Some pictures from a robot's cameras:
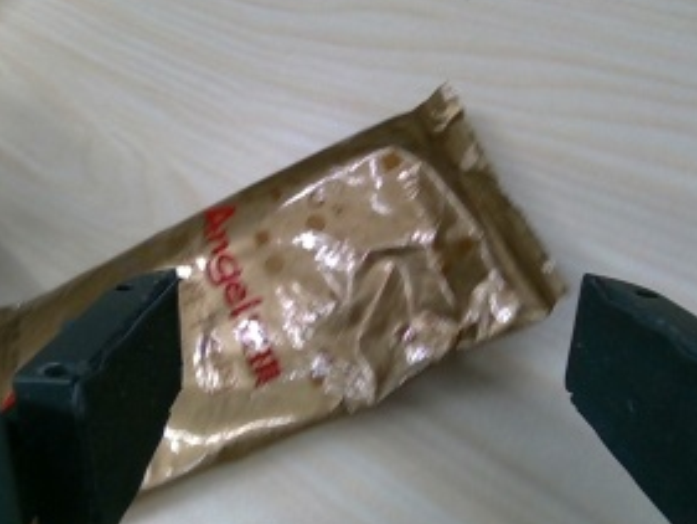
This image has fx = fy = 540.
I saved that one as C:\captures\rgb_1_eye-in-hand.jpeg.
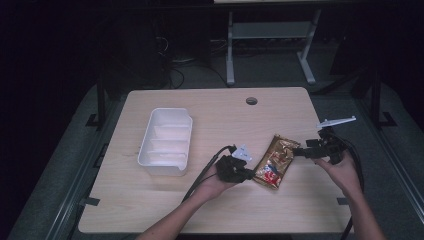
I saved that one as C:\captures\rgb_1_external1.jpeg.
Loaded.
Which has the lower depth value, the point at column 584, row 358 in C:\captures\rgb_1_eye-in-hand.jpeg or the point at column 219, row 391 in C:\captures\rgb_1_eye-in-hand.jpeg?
point at column 584, row 358 in C:\captures\rgb_1_eye-in-hand.jpeg

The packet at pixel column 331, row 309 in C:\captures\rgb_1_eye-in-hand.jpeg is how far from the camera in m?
0.163

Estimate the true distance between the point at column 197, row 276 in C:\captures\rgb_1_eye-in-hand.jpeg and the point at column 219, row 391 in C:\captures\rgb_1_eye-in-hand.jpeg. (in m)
0.038

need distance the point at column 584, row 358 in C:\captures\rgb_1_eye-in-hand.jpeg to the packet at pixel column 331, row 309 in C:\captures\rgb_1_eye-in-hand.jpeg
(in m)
0.082

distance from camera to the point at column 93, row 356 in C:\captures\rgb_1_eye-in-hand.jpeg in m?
0.066

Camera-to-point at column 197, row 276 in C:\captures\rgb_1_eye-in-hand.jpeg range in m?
0.174

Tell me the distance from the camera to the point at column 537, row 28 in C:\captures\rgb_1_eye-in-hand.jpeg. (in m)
0.218

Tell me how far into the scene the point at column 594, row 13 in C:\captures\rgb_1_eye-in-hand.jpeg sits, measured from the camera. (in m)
0.215

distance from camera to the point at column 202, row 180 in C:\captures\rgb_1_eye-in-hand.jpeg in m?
0.224

